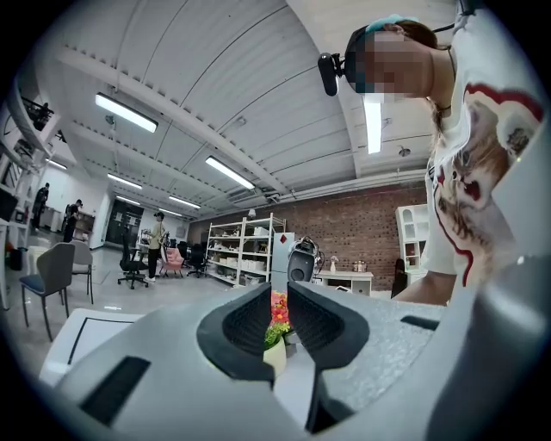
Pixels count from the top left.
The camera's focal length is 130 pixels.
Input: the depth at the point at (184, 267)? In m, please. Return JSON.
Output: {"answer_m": 4.9}
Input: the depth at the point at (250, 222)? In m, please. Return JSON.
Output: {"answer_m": 3.6}
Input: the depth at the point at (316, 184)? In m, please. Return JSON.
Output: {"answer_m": 3.5}
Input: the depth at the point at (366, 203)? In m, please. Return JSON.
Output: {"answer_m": 2.6}
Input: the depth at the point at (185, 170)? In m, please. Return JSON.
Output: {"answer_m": 3.1}
